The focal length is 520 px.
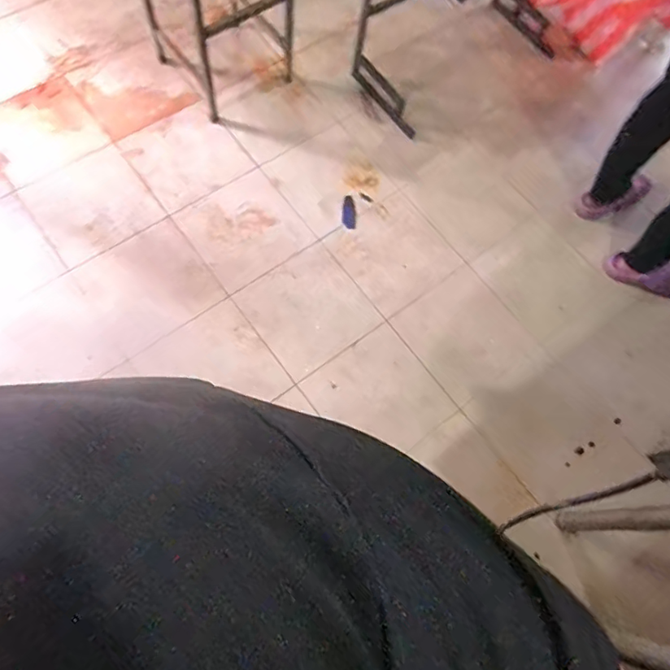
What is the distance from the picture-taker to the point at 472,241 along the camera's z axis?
147.5cm

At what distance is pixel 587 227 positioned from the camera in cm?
148.0

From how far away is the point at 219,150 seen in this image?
152.8cm

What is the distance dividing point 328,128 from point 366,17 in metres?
0.331

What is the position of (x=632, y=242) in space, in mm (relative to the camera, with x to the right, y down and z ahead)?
(818, -254, 1424)

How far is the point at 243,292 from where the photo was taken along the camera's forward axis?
136.9 centimetres

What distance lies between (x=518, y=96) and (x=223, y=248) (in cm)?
110.2

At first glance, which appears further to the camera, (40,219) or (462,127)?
(462,127)

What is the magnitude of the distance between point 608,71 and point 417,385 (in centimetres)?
135.1

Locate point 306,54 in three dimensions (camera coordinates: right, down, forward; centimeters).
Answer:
(-9.2, -92.0, 169.3)

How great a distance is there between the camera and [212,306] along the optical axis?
1354 millimetres

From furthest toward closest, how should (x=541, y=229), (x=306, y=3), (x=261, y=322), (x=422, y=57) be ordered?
(x=422, y=57) > (x=306, y=3) > (x=541, y=229) > (x=261, y=322)

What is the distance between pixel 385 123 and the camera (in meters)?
1.597

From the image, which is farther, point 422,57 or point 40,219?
point 422,57

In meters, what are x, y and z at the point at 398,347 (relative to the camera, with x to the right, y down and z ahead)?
(0.166, 0.033, 1.343)

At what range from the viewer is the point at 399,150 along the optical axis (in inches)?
61.99

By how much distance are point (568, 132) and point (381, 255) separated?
0.799 meters

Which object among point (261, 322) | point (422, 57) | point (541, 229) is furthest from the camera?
point (422, 57)

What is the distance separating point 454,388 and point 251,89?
1106 mm

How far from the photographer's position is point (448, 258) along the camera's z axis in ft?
4.736

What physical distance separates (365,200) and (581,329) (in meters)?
0.694

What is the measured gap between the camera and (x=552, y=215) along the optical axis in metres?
1.496
